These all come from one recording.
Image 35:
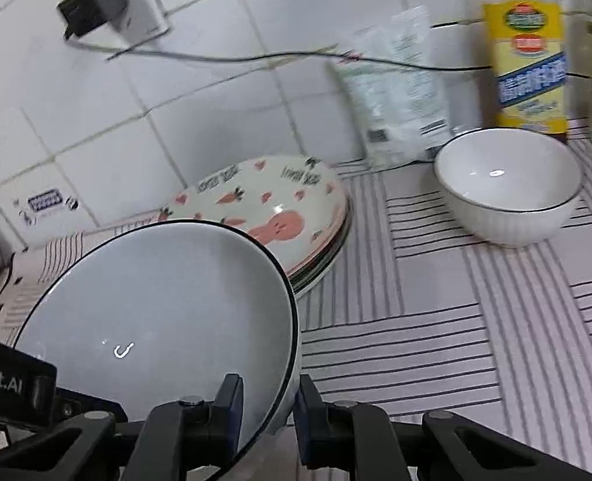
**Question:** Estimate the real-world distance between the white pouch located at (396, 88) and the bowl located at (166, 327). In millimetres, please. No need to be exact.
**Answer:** 313 mm

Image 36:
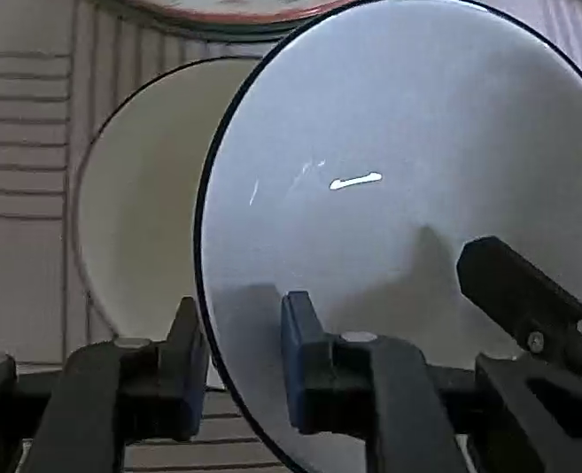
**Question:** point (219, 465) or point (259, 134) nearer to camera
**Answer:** point (259, 134)

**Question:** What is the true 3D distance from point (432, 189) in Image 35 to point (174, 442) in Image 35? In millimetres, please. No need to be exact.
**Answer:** 369 mm

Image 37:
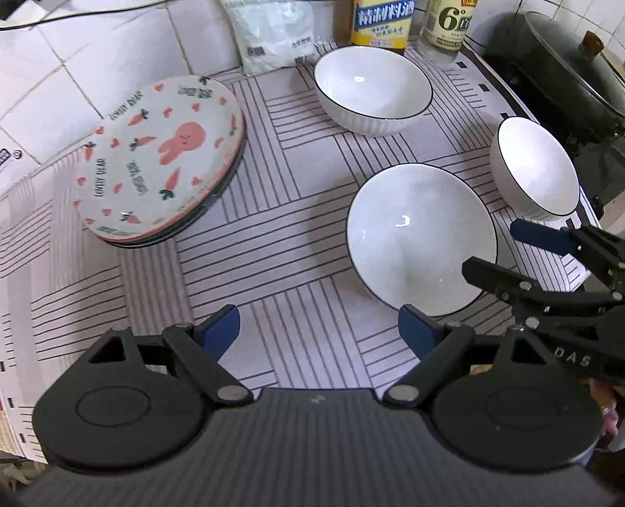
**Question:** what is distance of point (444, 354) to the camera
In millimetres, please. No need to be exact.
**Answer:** 76 mm

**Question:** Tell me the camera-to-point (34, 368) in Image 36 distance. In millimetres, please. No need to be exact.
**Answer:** 253 mm

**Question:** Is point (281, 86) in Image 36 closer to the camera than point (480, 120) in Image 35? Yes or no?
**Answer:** yes

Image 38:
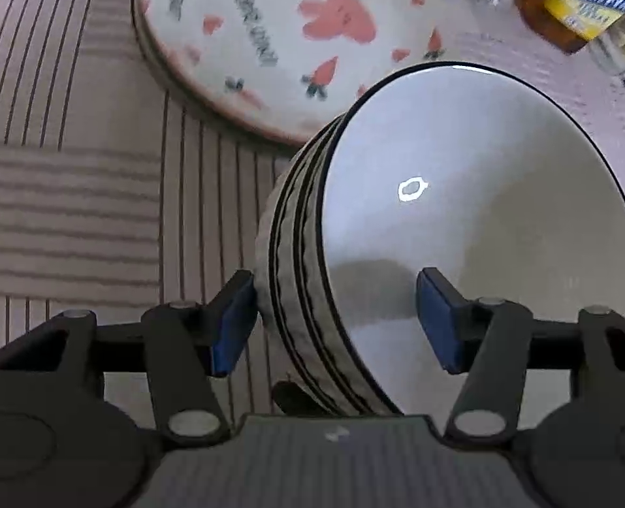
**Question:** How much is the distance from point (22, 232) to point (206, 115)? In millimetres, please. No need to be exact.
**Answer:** 107 mm

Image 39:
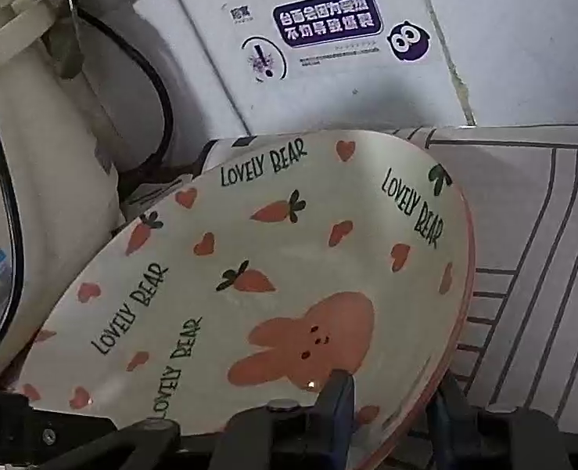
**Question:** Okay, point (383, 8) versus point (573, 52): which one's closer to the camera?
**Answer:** point (573, 52)

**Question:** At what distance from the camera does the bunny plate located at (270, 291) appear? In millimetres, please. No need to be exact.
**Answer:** 235 mm

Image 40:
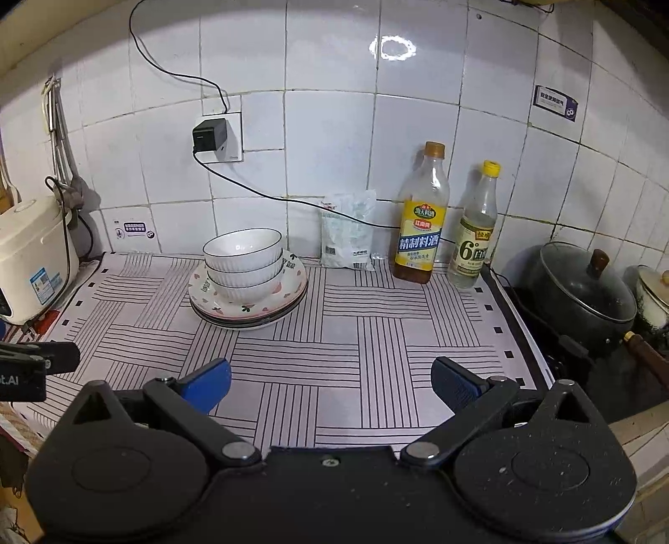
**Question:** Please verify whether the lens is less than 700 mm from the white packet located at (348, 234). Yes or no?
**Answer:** yes

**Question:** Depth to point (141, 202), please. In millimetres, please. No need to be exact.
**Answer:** 559 mm

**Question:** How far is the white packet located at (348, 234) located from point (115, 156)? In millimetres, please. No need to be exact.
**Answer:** 514 mm

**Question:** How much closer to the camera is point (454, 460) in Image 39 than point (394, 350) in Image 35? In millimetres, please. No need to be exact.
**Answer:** 188 mm

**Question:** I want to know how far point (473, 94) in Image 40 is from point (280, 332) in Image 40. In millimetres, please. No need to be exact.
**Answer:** 527 mm

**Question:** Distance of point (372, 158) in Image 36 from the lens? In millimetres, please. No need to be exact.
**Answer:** 181 mm

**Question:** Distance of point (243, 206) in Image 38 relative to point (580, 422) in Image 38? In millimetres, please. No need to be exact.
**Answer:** 214 mm

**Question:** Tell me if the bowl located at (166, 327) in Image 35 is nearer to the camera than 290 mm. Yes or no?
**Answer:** yes

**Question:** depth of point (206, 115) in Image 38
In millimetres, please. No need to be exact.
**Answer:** 220 mm

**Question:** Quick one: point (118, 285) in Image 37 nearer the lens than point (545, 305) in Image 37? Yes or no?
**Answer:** no

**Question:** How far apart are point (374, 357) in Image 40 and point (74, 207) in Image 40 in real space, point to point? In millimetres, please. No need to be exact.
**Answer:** 699 mm

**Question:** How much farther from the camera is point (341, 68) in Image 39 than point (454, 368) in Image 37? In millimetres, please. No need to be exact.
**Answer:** 220 mm

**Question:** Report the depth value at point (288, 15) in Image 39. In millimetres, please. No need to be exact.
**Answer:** 287 mm

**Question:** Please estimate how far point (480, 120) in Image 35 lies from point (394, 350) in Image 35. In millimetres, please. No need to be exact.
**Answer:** 300 mm

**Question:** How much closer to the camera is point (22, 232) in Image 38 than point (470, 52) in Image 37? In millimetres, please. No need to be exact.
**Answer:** 158 mm

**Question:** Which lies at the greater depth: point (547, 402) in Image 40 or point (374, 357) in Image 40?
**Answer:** point (374, 357) in Image 40

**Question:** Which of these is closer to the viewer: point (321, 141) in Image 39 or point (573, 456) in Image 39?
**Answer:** point (573, 456) in Image 39

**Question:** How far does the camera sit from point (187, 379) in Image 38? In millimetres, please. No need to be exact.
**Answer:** 78 mm

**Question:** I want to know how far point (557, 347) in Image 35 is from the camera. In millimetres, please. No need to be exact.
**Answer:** 238 mm

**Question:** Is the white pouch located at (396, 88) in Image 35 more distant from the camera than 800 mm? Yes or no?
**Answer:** no

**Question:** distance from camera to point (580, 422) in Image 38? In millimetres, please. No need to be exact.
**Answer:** 60 mm

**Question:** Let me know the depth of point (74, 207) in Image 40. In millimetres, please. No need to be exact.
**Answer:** 501 mm

